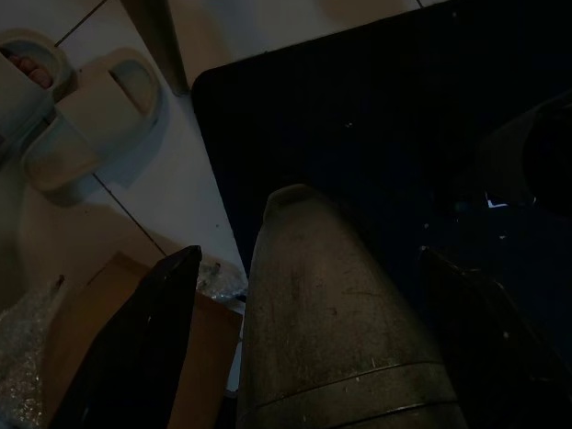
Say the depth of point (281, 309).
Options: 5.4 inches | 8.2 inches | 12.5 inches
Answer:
5.4 inches
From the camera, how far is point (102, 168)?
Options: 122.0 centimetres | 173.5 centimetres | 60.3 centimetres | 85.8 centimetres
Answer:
60.3 centimetres
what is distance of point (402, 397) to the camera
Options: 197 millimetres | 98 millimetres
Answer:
98 millimetres
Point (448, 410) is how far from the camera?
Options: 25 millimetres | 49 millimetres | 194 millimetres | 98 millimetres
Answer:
98 millimetres
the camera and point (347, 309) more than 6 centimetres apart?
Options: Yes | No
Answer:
Yes
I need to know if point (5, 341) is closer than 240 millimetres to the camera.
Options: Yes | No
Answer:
No
